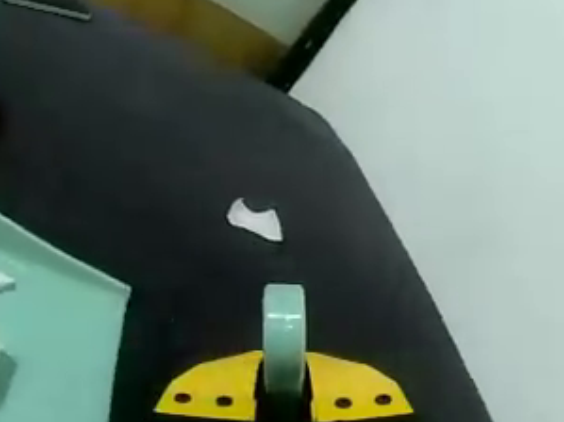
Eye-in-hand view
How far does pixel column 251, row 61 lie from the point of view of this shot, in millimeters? 991
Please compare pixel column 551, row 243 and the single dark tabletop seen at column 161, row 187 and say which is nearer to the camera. single dark tabletop seen at column 161, row 187
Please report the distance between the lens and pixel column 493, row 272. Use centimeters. 45.2
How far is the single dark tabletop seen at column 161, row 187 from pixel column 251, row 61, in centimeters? 75.4
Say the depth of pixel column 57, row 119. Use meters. 0.304
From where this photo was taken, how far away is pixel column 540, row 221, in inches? 16.3
